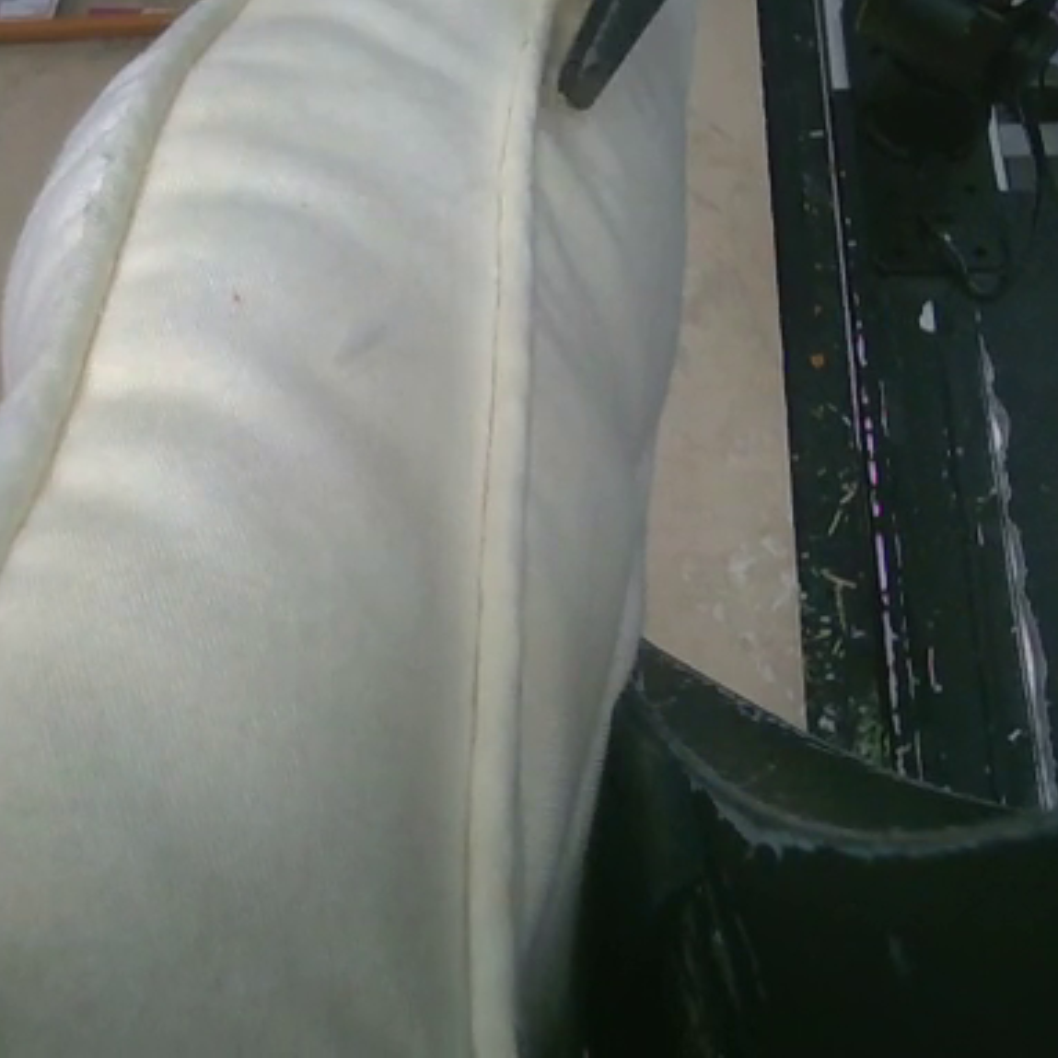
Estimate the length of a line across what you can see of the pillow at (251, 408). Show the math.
True size ≈ 6.0 cm
Endpoints: (0, 354), (648, 494)
Size in pixels = √((648 - 0)² + (494 - 354)²) = 663 px
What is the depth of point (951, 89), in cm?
54.3
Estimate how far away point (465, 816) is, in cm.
7.1
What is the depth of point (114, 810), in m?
0.062
